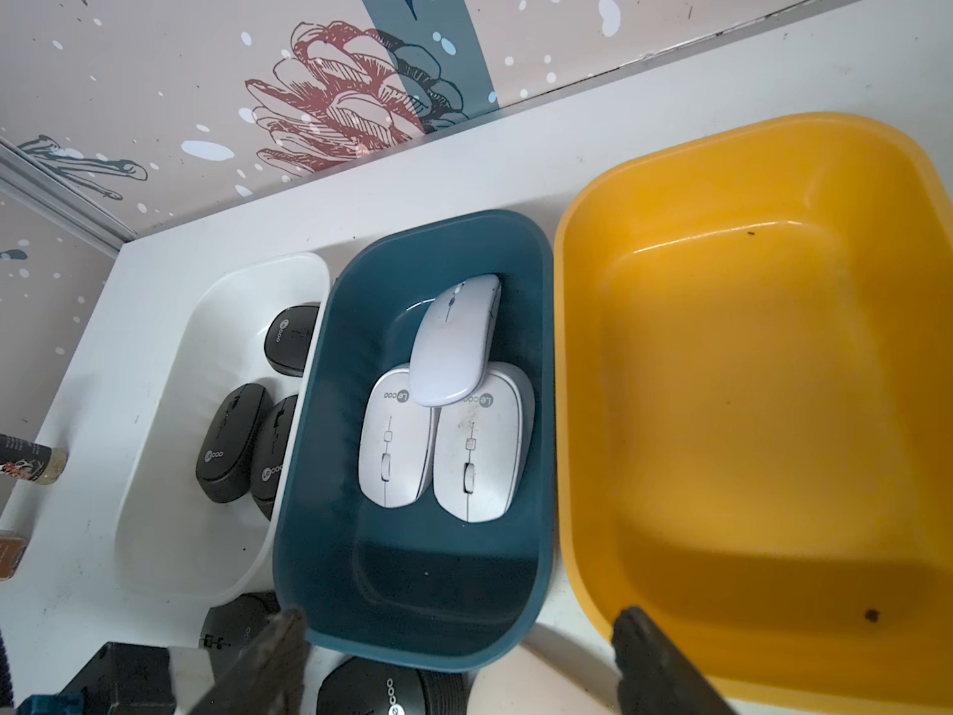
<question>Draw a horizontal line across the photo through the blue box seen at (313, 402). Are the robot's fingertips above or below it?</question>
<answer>Below</answer>
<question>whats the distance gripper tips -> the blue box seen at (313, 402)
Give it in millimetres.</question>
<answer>225</answer>
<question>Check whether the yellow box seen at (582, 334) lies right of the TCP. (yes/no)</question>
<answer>Yes</answer>
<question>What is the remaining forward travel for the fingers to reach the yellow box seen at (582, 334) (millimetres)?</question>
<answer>188</answer>
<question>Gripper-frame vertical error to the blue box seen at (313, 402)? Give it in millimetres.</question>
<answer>down 54</answer>
